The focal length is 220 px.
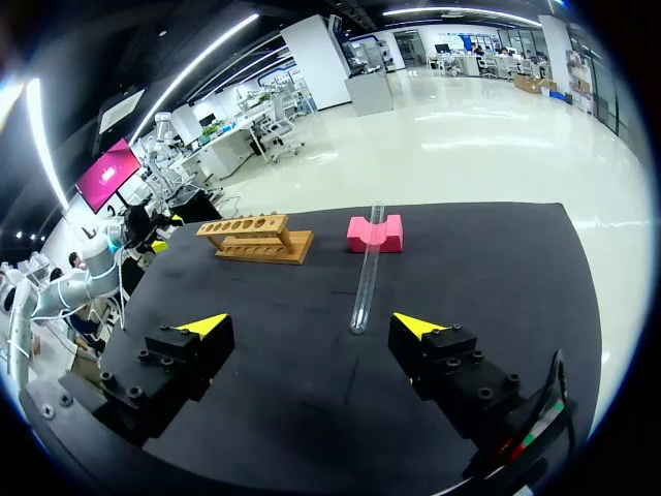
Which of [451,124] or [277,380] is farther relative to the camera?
[451,124]

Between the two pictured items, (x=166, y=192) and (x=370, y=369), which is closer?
(x=370, y=369)

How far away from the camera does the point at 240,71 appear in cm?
463.2

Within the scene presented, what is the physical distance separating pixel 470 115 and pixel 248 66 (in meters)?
5.777

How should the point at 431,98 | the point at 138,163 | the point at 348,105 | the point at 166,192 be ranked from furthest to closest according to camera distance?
the point at 348,105, the point at 431,98, the point at 166,192, the point at 138,163

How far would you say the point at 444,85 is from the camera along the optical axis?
3306 millimetres

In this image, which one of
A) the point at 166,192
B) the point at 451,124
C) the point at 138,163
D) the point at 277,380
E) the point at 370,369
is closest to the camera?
the point at 370,369

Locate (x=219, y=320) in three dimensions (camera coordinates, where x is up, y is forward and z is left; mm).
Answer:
(-41, 100, 50)

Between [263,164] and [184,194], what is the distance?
1460mm

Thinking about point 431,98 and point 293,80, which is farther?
point 293,80

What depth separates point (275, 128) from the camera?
3.189m

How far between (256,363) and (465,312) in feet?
0.930

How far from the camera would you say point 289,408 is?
0.675 ft

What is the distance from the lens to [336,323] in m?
0.270

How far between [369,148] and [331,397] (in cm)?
259.9

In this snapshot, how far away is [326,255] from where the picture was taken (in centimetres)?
36.0

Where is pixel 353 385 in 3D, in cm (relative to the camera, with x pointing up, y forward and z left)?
(-16.4, 20.5, -4.1)

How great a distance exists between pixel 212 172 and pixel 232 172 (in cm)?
42.7

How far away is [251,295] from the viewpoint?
36.0 centimetres

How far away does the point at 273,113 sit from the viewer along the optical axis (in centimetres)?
319.8

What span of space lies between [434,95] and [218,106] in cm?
570.5

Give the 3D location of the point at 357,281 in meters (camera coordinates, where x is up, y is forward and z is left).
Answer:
(-0.058, 0.305, -0.058)

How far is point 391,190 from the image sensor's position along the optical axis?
1717 millimetres
